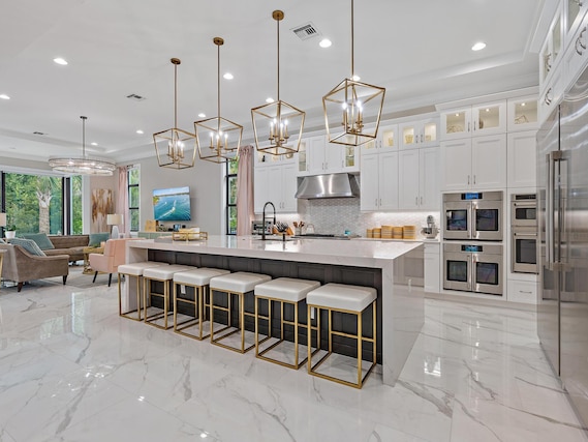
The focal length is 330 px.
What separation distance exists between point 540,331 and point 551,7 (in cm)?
285

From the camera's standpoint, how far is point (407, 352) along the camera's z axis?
283 centimetres

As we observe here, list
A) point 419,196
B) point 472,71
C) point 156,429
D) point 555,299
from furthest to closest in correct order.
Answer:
point 419,196, point 472,71, point 555,299, point 156,429

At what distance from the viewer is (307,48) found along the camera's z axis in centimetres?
379

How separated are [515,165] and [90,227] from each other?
10782mm

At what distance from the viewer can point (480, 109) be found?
4498 millimetres

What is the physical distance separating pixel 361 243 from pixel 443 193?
6.67ft

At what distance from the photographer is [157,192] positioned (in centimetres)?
878

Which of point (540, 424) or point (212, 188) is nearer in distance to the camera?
point (540, 424)

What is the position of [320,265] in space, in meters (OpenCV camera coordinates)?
(0.25, 0.41, 3.02)

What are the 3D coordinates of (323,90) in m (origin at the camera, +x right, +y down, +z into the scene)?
(0.47, -2.04, 5.12)

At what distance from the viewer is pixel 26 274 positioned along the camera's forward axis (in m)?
5.57

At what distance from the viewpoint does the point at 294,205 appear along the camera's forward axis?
632 centimetres

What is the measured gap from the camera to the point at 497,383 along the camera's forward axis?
2.41 metres

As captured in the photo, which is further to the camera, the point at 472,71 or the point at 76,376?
the point at 472,71

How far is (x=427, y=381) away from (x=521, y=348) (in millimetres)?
1286

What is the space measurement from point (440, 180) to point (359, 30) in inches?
95.5

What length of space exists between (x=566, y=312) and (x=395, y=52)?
3.20m

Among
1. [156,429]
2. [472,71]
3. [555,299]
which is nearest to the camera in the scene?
[156,429]

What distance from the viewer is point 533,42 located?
3438 millimetres

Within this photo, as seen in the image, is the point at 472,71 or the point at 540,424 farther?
the point at 472,71

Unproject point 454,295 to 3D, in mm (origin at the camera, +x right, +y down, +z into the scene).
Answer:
(2291, 1063, 4658)

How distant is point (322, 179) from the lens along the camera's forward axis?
5.92 metres
